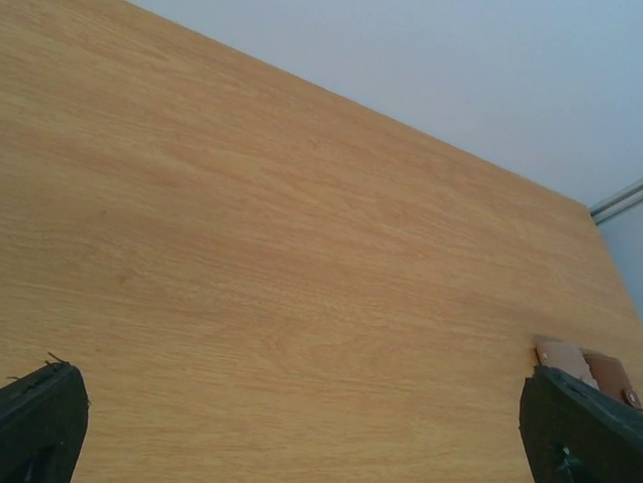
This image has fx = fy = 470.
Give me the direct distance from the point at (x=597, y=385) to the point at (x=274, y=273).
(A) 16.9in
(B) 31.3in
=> (A)
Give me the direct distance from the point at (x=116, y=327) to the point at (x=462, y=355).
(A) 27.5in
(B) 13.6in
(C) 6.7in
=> (B)
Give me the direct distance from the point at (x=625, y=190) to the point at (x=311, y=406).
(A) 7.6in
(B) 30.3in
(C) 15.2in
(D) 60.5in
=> (B)
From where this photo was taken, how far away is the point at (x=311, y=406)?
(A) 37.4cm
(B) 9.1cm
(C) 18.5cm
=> (A)
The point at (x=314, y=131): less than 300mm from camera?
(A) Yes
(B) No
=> (B)
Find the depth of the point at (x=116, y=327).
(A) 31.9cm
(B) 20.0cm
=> (A)
